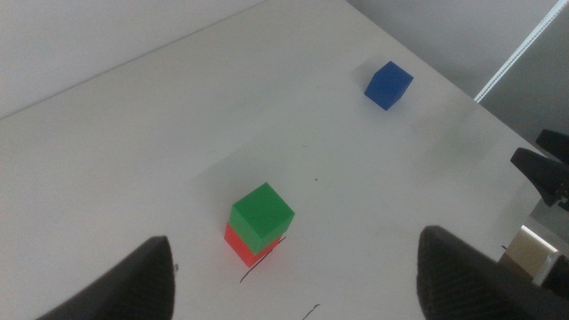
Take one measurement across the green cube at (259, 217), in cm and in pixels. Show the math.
True span ≈ 6.6 cm
Edge pixels: (238, 234), (282, 200)
Span in pixels = √((282 − 238)² + (234 − 200)²) = 56 px
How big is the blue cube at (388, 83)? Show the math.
True span ≈ 7.3 cm
Edge pixels: (375, 102), (400, 68)
Span in pixels = √((400 − 375)² + (102 − 68)²) = 42 px
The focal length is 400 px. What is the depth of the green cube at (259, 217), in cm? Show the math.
Distance = focal length × true span / span in pixels = 400 × 6.6 / 56 = 47.1 cm
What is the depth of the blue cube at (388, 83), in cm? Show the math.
Distance = focal length × true span / span in pixels = 400 × 7.3 / 42 = 69.5 cm
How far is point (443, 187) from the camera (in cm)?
62.8
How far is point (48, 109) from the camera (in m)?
0.586
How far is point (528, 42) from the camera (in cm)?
77.6
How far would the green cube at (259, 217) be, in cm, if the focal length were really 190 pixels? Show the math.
Distance = focal length × true span / span in pixels = 190 × 6.6 / 56 = 22.4 cm
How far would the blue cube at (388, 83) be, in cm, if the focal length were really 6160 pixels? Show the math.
Distance = focal length × true span / span in pixels = 6160 × 7.3 / 42 = 1070.7 cm
